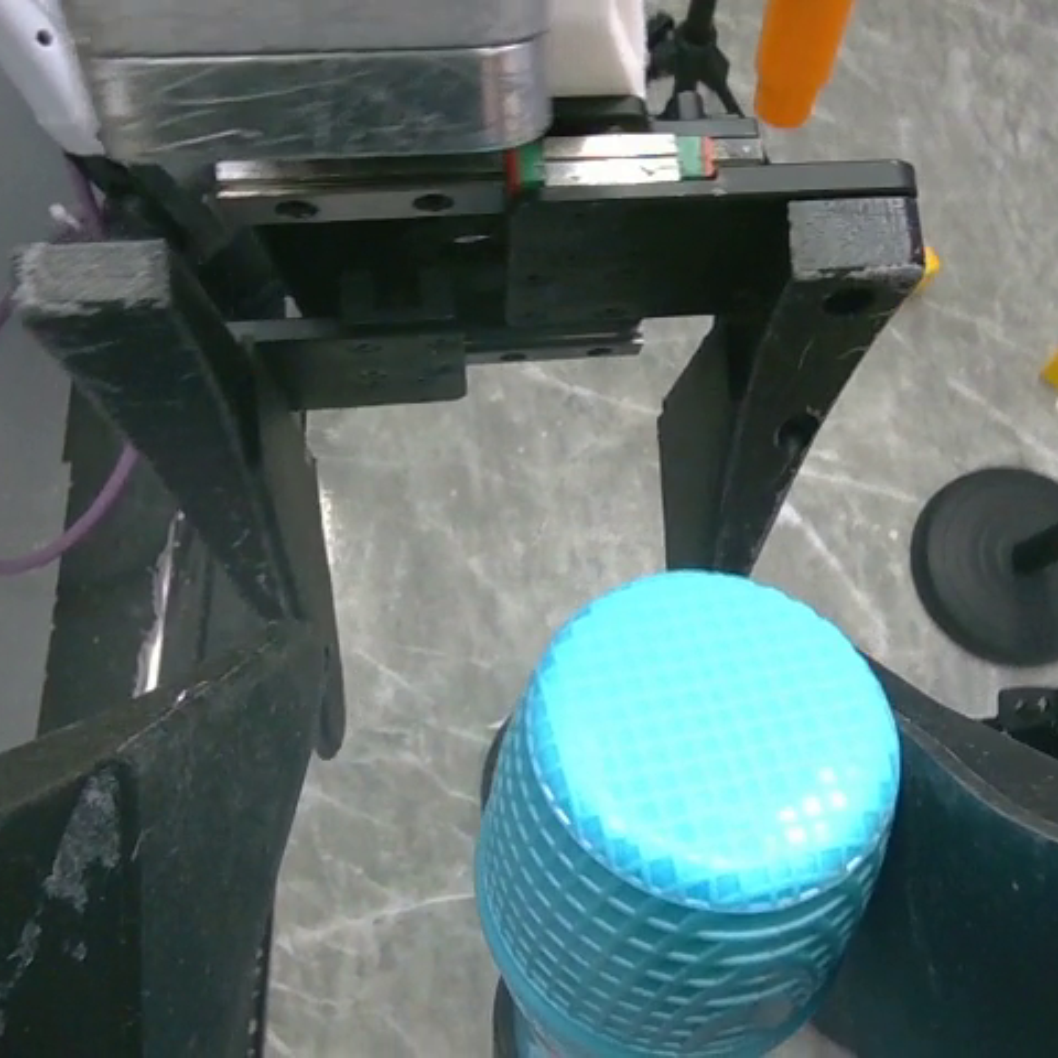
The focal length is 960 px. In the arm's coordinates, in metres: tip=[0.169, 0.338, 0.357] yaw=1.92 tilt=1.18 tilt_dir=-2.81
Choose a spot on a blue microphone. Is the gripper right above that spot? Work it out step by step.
Blue microphone: at (695, 781)
Where the gripper would land: (545, 771)
Error right in the picture ≈ 0.014 m
Error up in the picture ≈ -0.023 m
Picture right, in the arm's axes = (cos(yaw), sin(yaw)) = (cos(1.92), sin(1.92)) = (-0.342, 0.940)
Picture up, in the arm's axes = (-sin(yaw), cos(yaw)) = (-0.940, -0.342)
Move = error right × picture right + error up × picture up = 0.014 × (-0.342, 0.940) + (-0.023) × (-0.940, -0.342) = (0.017, 0.021) m
Goal = tip + move = (0.169, 0.338) + (0.017, 0.021) = (0.186, 0.359) m
Length of the move = √(0.017² + 0.021²) = 0.027 m
Lined up (within 0.02 m)? 0.027 ≥ 0.02, so no
